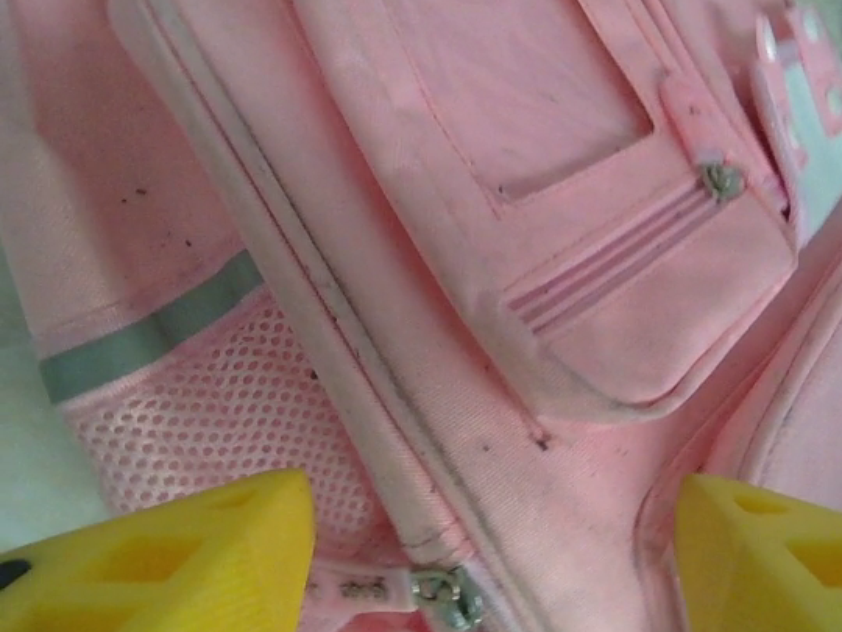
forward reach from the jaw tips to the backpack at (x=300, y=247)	4.3 centimetres
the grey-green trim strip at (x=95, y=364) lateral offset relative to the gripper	Left 8.7 centimetres
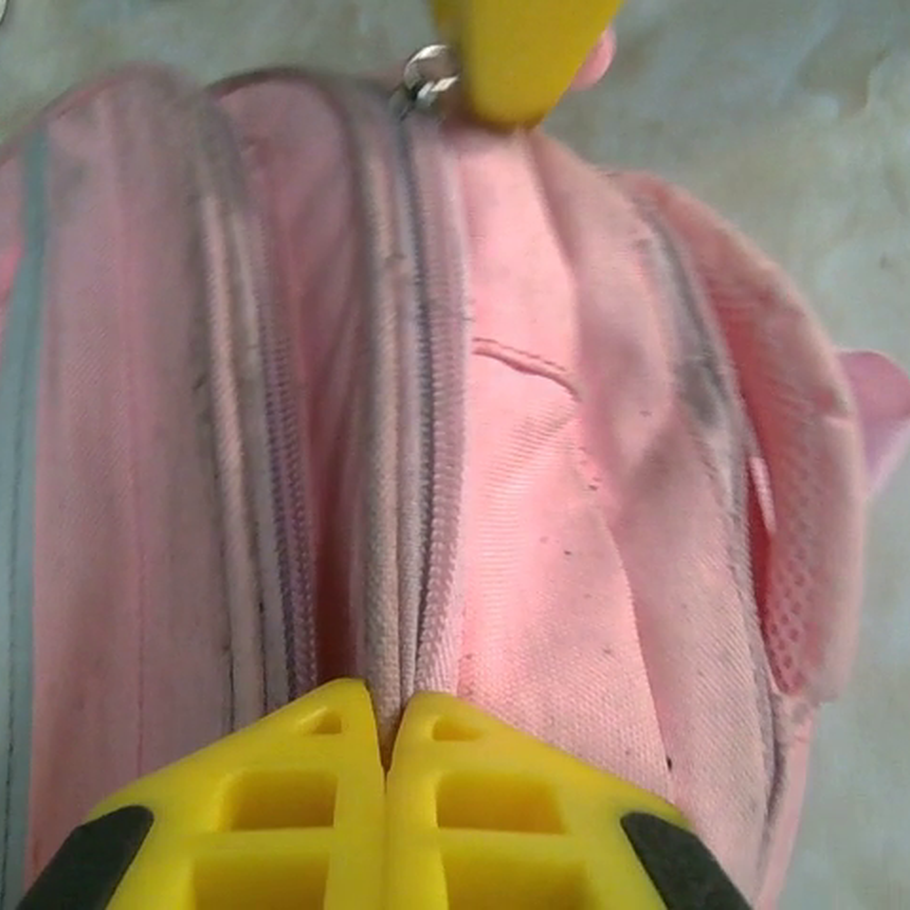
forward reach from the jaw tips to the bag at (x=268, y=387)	5.2 centimetres
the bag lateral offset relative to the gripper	Left 2.0 centimetres
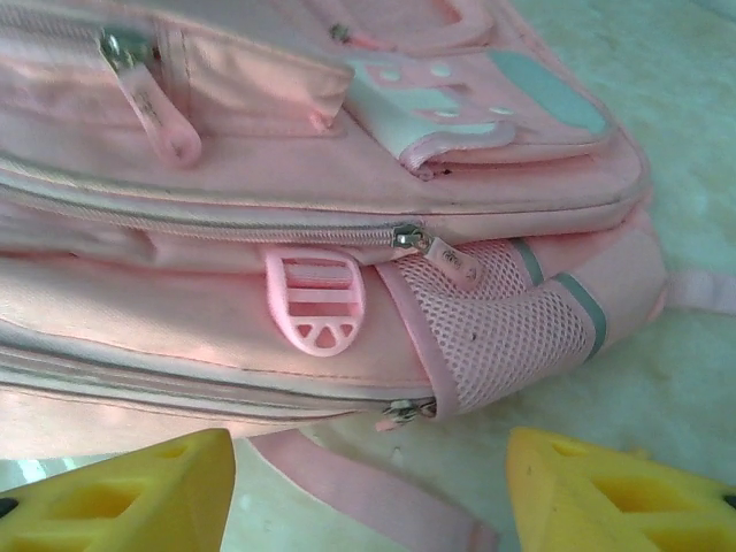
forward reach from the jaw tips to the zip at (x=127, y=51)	7.6 centimetres
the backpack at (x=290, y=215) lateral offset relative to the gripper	Left 2.7 centimetres
